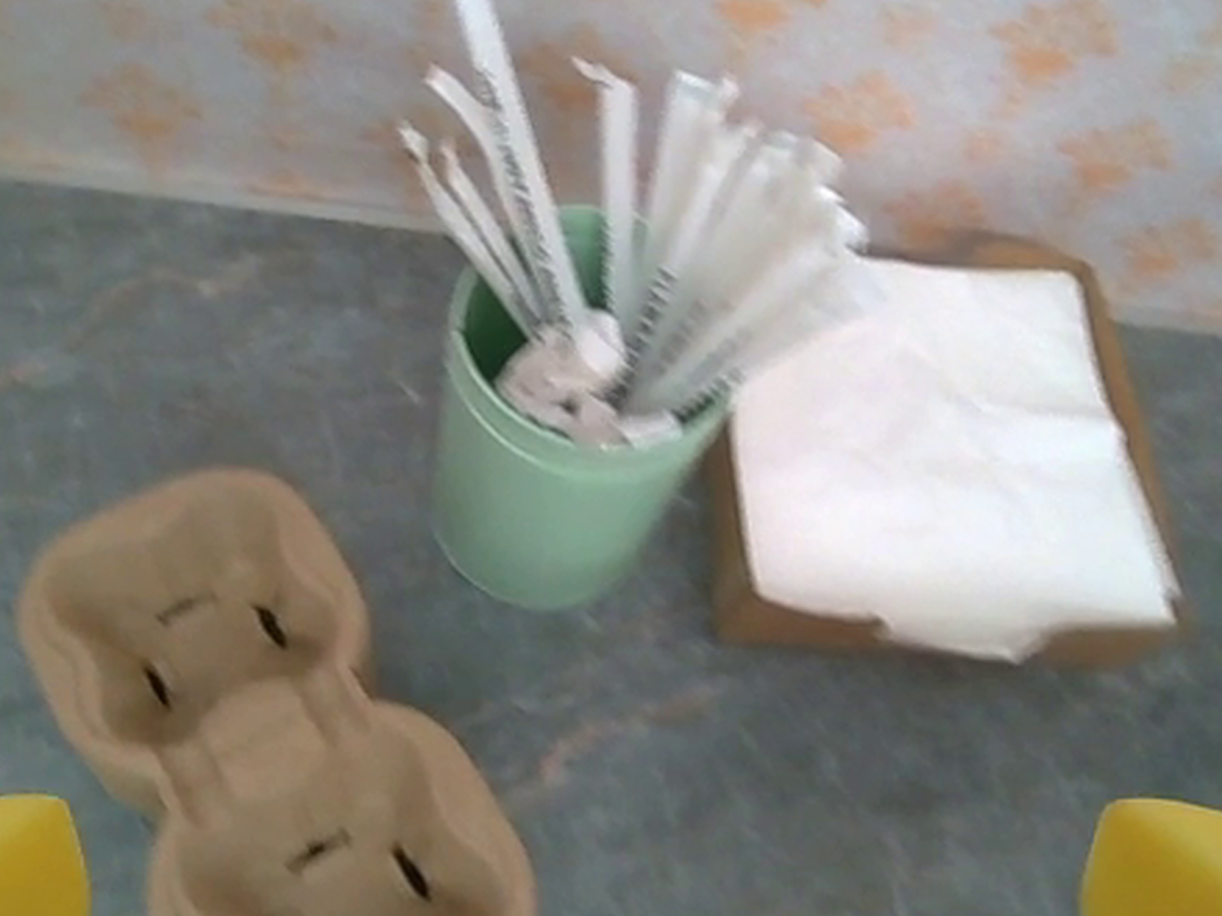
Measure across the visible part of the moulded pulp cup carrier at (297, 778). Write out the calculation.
Real size ≈ 9.2 cm
Opposite edges: (150, 852), (424, 715)
Size in the image = √((424 − 150)² + (852 − 715)²) = 306 px
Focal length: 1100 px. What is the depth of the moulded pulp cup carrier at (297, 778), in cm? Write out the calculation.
Distance from the camera = focal length × real size ÷ size in the image = 1100 × 9.2 ÷ 306 = 33.1 cm
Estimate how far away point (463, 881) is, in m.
0.352
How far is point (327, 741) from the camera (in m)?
0.356
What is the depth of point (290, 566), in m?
0.393
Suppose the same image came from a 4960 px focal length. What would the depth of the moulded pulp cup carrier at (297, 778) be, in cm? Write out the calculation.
Distance from the camera = focal length × real size ÷ size in the image = 4960 × 9.2 ÷ 306 = 149.1 cm
